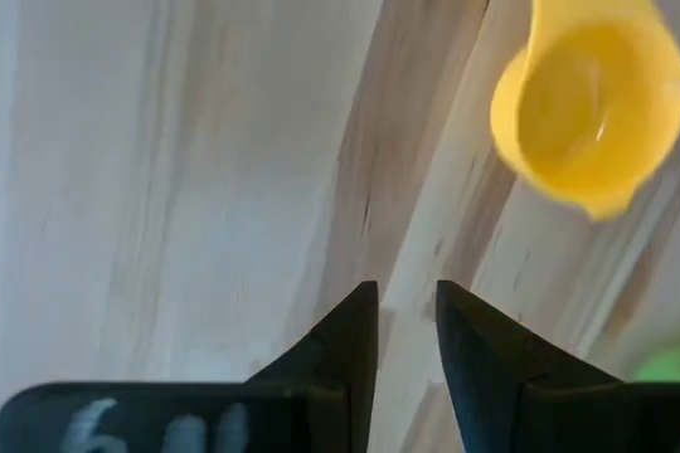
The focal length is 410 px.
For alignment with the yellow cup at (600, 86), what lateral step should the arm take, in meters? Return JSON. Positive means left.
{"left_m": -0.094}
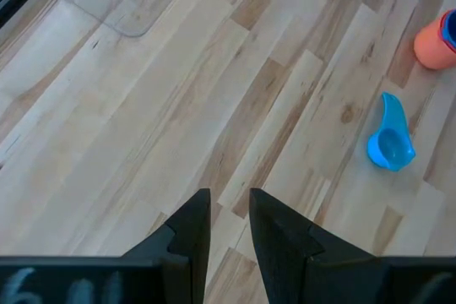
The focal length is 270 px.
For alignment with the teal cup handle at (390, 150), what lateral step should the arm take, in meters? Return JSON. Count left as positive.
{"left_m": -0.260}
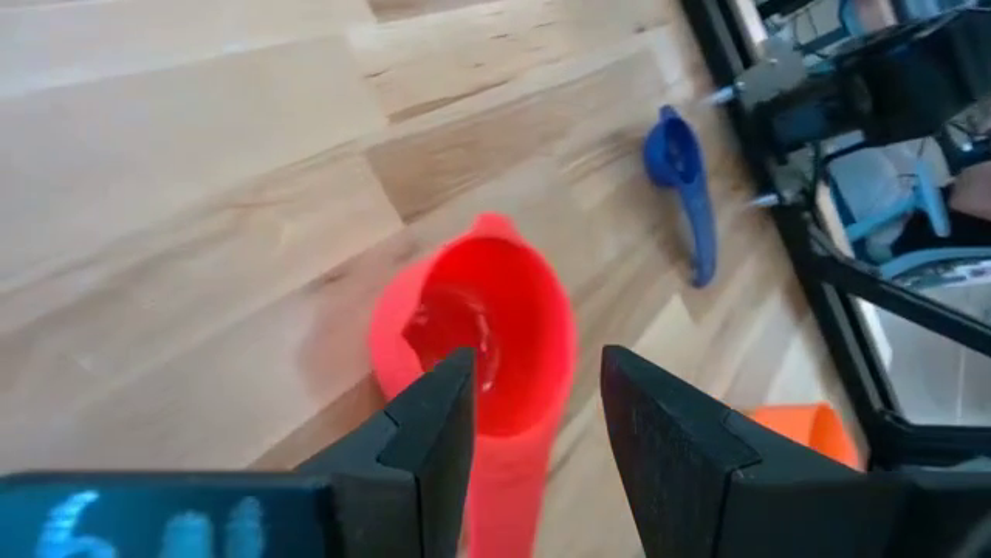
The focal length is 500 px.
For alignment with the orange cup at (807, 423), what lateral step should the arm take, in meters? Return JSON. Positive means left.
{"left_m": -0.200}
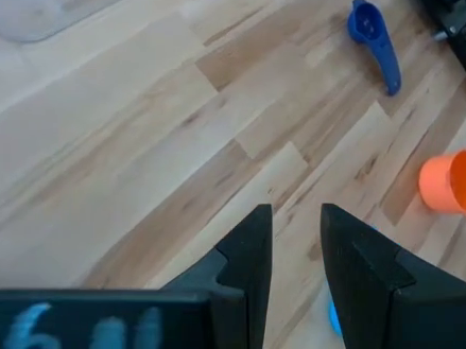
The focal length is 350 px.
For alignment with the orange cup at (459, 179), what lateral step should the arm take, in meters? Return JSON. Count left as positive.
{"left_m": -0.249}
